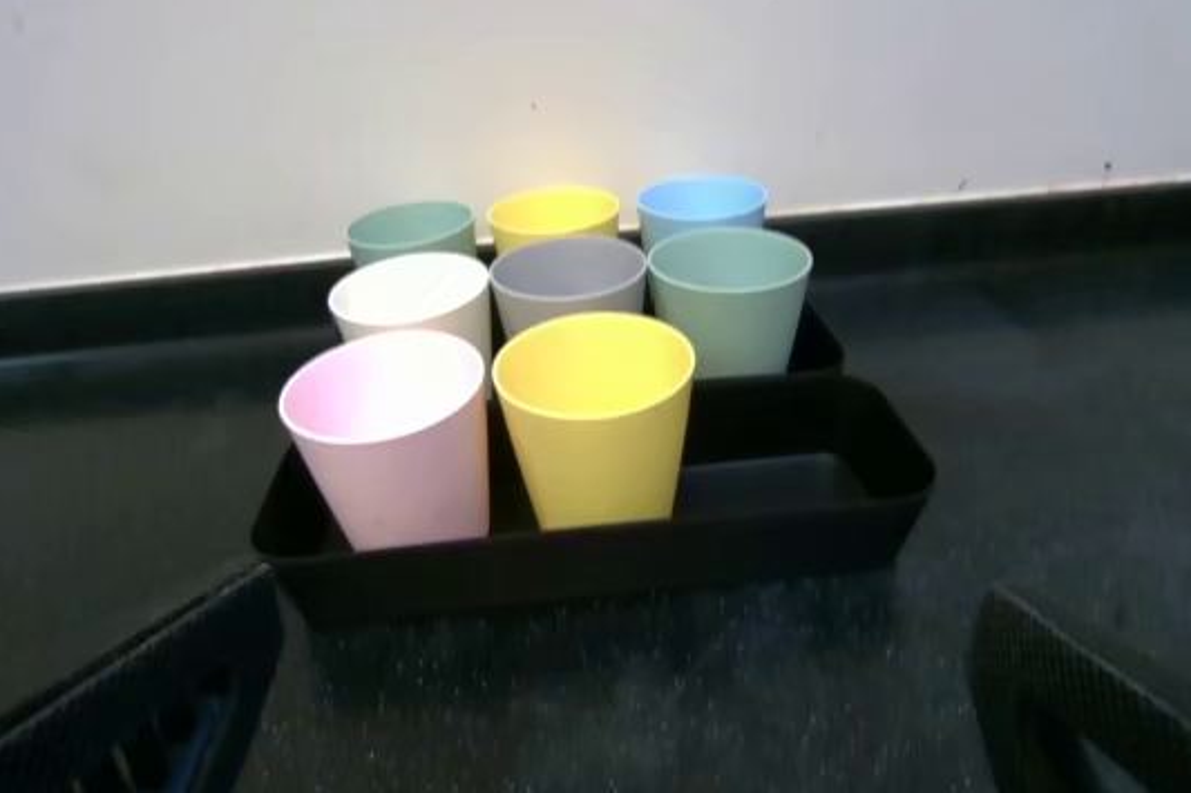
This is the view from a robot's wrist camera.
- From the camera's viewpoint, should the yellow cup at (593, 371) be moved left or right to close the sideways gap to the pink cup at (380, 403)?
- Left.
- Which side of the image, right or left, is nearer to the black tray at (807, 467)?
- Right.
